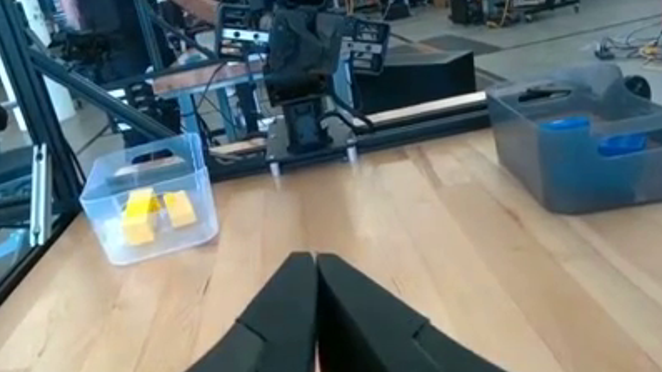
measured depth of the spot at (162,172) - 712 mm
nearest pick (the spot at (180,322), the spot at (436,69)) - The spot at (180,322)
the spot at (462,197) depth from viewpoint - 576 mm
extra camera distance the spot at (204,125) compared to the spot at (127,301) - 1570 mm
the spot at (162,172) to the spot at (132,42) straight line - 1462 mm
